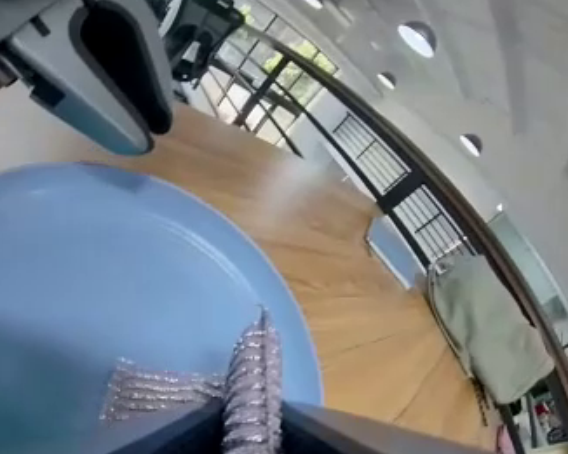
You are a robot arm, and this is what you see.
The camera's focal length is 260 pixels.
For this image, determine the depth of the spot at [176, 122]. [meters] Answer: 0.356 m
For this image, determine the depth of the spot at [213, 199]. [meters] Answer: 0.280 m
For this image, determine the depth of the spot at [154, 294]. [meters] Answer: 0.149 m
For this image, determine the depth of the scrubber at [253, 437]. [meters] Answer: 0.067 m
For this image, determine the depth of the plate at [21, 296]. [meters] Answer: 0.092 m
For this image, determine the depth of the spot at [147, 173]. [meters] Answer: 0.238 m
